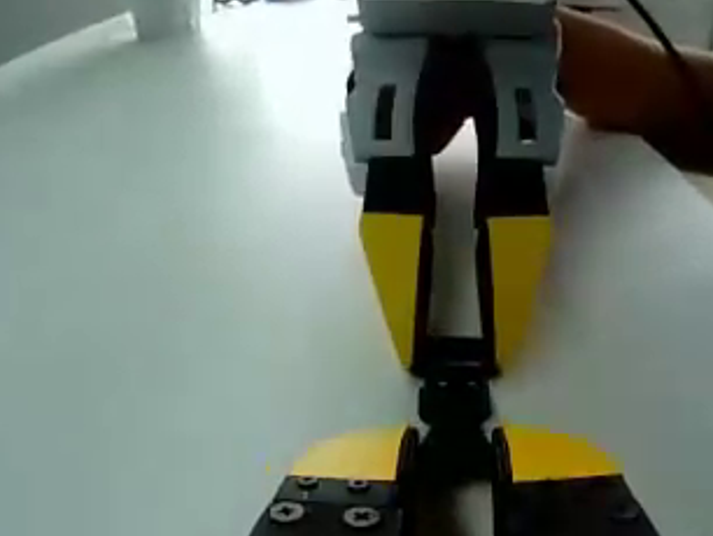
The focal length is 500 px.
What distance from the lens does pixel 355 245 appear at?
0.224m

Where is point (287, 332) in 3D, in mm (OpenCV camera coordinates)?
(-26, 24, 182)

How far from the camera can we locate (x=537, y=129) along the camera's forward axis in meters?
0.167

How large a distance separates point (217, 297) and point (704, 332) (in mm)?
195

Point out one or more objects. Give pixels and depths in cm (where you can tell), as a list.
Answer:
- small black plastic buckle (455,404): 13.4 cm
- black cable (655,31)
- white table (22,313)

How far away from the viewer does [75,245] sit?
9.42 inches

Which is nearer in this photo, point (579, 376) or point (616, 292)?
point (579, 376)

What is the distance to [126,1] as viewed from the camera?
0.730m

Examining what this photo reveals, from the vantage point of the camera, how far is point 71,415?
0.151 meters

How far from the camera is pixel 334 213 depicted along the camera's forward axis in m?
0.249

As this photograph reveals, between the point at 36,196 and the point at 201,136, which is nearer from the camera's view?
the point at 36,196

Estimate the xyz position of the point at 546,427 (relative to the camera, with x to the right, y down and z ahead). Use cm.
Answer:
(5.5, 5.0, 13.7)

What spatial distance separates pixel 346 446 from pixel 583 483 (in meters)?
0.049

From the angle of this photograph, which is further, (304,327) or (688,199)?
(688,199)

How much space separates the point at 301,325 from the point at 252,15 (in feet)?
2.922

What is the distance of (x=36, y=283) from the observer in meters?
0.214

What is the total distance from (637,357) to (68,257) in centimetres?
26.5

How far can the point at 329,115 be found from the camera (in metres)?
0.364
